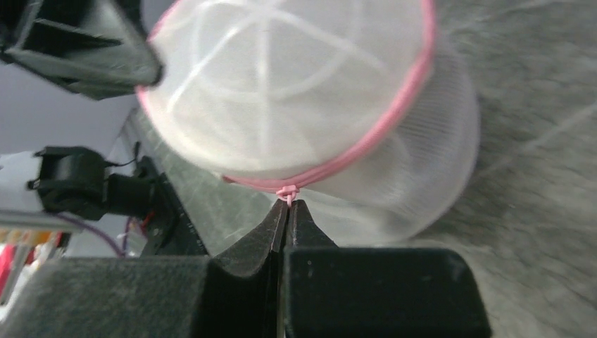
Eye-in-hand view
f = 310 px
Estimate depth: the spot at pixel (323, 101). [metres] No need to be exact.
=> About 0.13 metres
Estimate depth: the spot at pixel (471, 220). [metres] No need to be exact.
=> About 0.19 metres
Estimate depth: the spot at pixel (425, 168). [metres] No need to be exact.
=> About 0.15 metres
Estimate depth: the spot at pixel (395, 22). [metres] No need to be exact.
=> About 0.14 metres
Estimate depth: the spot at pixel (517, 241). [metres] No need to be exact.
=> About 0.17 metres
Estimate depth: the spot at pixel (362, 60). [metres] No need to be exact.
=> About 0.13 metres
